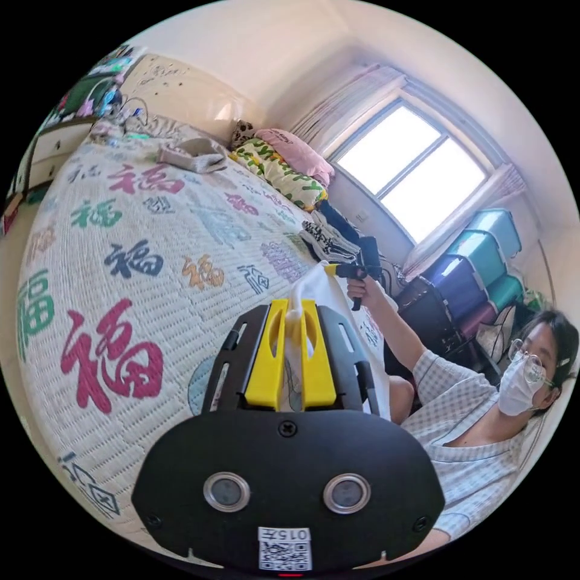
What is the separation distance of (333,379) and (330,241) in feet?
1.951

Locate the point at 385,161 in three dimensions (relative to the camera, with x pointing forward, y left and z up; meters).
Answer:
(1.413, -1.079, 1.557)

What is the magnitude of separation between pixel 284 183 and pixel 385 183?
4.022 ft

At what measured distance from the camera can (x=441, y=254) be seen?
110.0 centimetres

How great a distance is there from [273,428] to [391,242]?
6.080ft

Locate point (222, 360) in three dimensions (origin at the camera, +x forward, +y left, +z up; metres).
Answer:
(0.075, 0.034, -0.032)

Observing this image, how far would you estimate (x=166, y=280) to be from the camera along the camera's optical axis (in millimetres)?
190

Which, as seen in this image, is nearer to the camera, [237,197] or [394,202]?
[237,197]

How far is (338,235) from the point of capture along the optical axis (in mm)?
621

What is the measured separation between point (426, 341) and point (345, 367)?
138.8cm

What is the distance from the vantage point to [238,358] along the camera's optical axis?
7.6 centimetres

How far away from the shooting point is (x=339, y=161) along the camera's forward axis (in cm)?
164.4

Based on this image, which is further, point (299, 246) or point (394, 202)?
point (394, 202)

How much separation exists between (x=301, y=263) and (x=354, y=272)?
0.588 feet

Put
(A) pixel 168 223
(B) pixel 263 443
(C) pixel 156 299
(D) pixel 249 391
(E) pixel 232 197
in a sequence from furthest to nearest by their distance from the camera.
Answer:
1. (E) pixel 232 197
2. (A) pixel 168 223
3. (C) pixel 156 299
4. (D) pixel 249 391
5. (B) pixel 263 443

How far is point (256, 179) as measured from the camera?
953mm

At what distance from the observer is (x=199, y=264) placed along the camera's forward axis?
24.4cm

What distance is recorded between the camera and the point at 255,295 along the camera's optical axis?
294mm

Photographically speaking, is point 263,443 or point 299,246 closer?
point 263,443

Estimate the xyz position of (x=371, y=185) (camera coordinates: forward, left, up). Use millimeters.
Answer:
(1580, -907, 1255)

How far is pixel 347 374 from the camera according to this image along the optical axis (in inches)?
2.71

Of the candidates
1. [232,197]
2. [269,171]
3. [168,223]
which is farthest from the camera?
[269,171]

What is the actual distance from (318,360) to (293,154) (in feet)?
5.522
